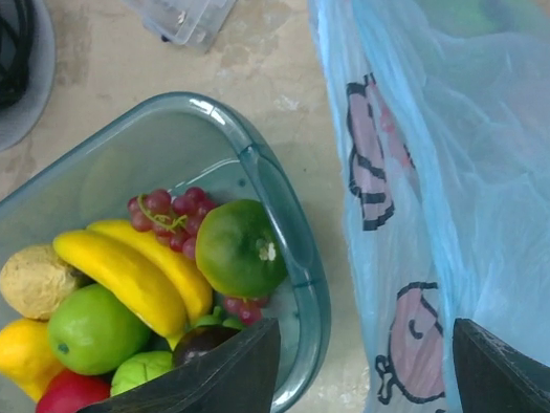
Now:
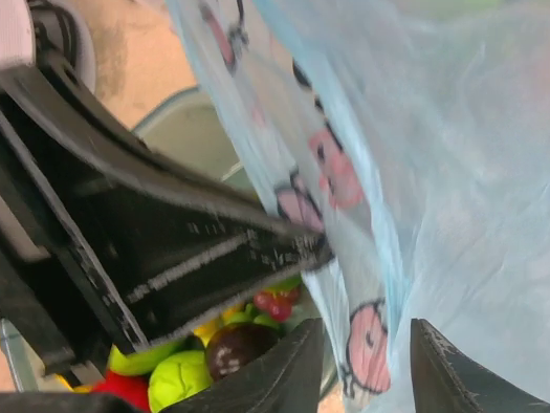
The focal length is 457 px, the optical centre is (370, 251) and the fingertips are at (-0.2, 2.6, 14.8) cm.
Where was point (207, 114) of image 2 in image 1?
[183, 119]
